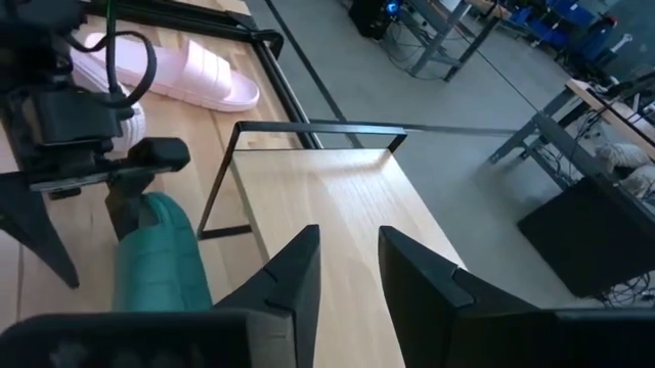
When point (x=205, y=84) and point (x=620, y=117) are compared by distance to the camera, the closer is point (x=205, y=84).
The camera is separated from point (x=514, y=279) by 6 ft.
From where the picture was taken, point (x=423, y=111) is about 9 ft away.
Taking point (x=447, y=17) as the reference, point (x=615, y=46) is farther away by 5 ft.
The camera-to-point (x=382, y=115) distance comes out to 8 ft.
